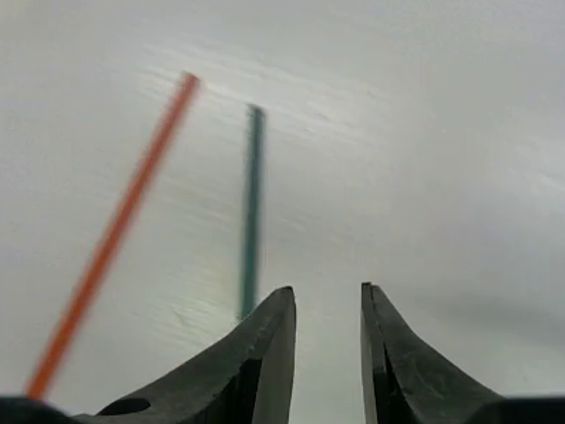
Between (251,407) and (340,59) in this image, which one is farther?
(340,59)

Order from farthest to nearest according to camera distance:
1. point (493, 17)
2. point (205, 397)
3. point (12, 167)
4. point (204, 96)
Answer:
point (12, 167), point (204, 96), point (493, 17), point (205, 397)

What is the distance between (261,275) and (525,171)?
0.113 meters

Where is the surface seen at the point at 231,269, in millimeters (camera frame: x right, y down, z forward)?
(-21, 24, 236)

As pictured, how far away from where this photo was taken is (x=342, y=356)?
22.8cm

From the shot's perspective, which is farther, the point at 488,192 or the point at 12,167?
the point at 12,167

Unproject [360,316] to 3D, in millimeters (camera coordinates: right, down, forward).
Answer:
(32, 42, 225)

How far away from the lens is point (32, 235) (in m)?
0.255

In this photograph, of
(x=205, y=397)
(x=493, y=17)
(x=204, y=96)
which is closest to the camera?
(x=205, y=397)

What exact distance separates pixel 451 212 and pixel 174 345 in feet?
0.421

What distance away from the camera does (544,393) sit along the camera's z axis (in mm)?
211

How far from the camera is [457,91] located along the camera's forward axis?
0.212 metres

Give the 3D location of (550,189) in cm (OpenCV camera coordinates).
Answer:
(10.3, -0.9, 20.6)

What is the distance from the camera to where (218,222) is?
0.774 ft

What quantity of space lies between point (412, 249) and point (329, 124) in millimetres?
59

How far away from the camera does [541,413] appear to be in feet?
0.103

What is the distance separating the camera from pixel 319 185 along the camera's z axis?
0.226m

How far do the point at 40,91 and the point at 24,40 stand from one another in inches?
0.88

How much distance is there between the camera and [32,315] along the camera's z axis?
25.7 cm

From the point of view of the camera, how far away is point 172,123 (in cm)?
23.8

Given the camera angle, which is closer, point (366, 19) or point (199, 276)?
point (366, 19)

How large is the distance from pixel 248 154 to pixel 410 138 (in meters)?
0.065

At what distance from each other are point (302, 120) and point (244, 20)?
0.151 ft
